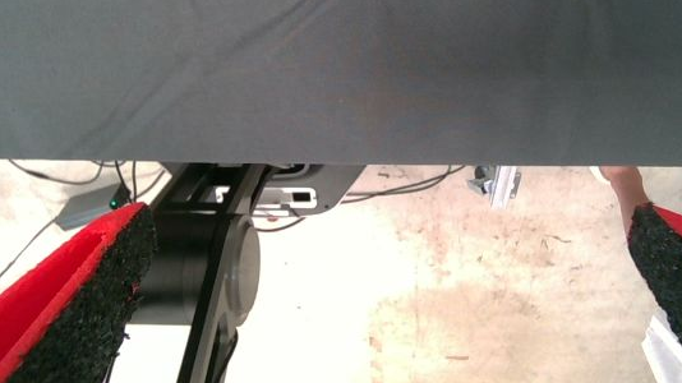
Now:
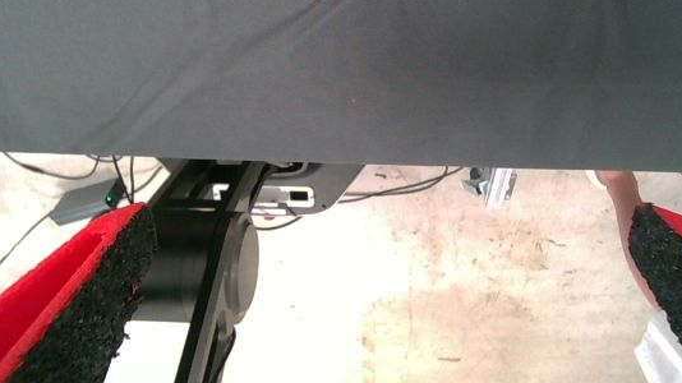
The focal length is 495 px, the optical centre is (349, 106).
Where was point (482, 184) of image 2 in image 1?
[487, 183]
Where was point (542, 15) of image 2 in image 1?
[527, 12]
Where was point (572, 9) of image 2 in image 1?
[557, 5]
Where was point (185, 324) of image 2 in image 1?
[187, 327]
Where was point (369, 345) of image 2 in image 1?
[376, 345]
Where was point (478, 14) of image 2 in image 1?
[462, 12]
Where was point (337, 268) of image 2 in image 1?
[343, 268]
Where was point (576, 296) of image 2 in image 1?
[583, 292]
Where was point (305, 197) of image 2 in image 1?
[308, 198]
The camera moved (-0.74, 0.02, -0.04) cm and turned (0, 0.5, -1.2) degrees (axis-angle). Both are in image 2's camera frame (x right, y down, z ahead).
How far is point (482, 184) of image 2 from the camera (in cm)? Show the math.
Same point in image 1: (487, 183)
Lens distortion: small
Corrected for the turn = (487, 183) rotated by (0, -0.5, 1.2) degrees = (481, 186)
Disparity in y = 186 - 184 = 2 px, too small to triangulate
Depth by eye ≈ 135.0 cm
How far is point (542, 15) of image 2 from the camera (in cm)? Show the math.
Same point in image 1: (527, 12)
Lens distortion: small
Corrected for the turn = (527, 12) rotated by (0, -0.5, 1.2) degrees = (524, 16)
Disparity in x = 524 - 542 = -18 px
Pixels from centre = 524 - 349 = 175 px
Depth = (focal length · move right - pixels from centre · move ahead) / disparity = (495 · (-0.74) - 175 · (-0.04)) / (-18) = (-366.3 - (-7)) / (-18) = -359.3 / (-18) = 20.0 cm
